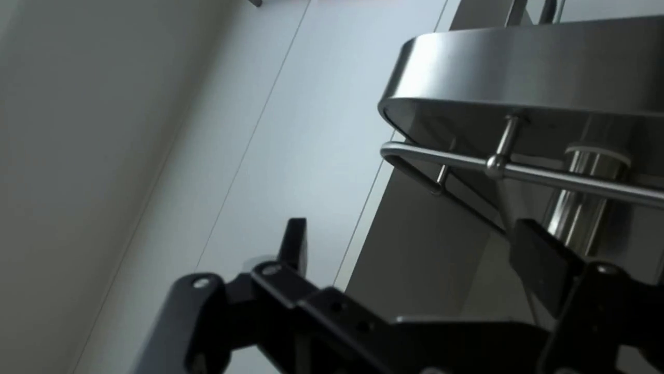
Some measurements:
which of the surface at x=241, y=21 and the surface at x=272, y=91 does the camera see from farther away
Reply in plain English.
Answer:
the surface at x=241, y=21
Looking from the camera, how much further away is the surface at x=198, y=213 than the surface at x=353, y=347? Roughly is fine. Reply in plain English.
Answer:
My estimate is 60 centimetres.
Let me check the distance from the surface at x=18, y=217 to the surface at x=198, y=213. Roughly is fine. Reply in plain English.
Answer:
Approximately 40 centimetres.
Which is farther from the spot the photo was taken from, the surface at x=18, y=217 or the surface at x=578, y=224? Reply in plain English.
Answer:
the surface at x=18, y=217
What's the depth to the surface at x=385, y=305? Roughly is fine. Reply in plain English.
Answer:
The depth is 47 centimetres.
